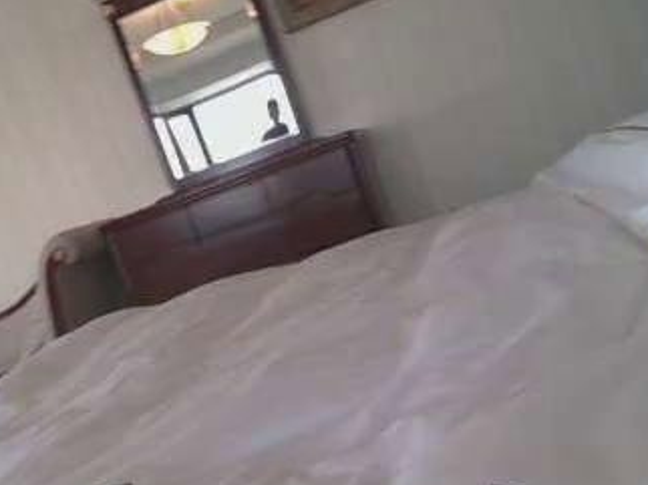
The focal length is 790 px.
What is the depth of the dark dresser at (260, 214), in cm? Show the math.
Actual size: about 112.0 cm
Edges: (117, 263), (367, 179)
Apparent size = sqrt((367 - 117)^2 + (263 - 179)^2) = 264 px
Distance = focal length * actual size / apparent size = 790 * 112.0 / 264 = 335.2 cm
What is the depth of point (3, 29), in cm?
371.9
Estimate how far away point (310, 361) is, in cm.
76.5
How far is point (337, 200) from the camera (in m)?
3.141
